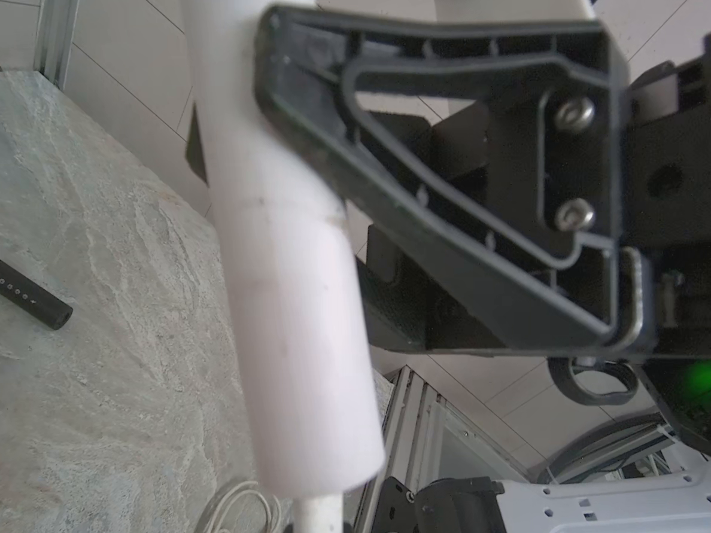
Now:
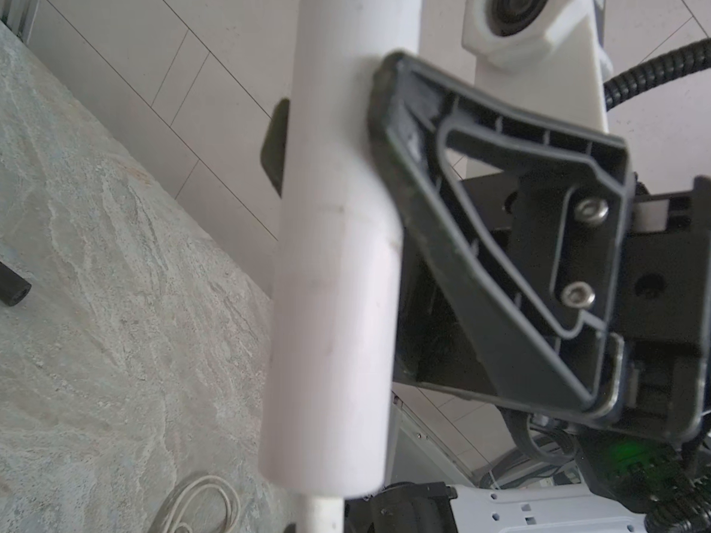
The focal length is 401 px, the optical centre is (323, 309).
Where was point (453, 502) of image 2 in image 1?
[499, 498]
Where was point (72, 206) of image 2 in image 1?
[108, 233]
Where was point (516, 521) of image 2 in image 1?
[573, 517]
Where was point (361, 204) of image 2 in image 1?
moved
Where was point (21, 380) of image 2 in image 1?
[67, 398]
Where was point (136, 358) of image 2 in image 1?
[173, 370]
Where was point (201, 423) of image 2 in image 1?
[238, 430]
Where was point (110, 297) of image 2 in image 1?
[146, 314]
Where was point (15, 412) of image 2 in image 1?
[63, 428]
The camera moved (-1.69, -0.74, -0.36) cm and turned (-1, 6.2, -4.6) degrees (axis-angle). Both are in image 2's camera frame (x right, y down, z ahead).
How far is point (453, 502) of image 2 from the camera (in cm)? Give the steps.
In image 1: (499, 498)
Lens distortion: small, but non-square pixels can throw off triangulation
Depth by eye: about 36.0 cm
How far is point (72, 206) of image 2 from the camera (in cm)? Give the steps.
In image 1: (108, 233)
Lens distortion: small
With the camera's turn undone = (108, 233) rotated by (1, -6.2, 4.6) degrees = (55, 200)
Shift in x = 55 - 72 = -17 px
Pixels from centre = 55 - 323 = -268 px
Depth = (focal length * move right - pixels from centre * move ahead) / shift = (401 * (-1.69) - (-268) * (-0.36)) / (-17) = (-677.69 - 96.48) / (-17) = -774.17 / (-17) = 45.5 cm
